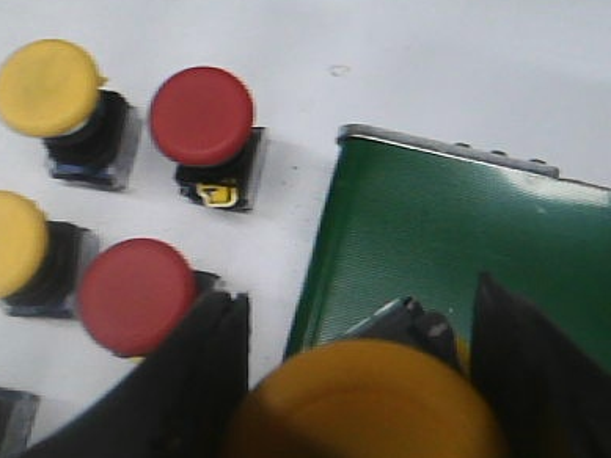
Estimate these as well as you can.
The true width of the red button located at <200, 109> is 37 millimetres.
The camera sees the red button located at <200, 109> at a depth of 276 millimetres.
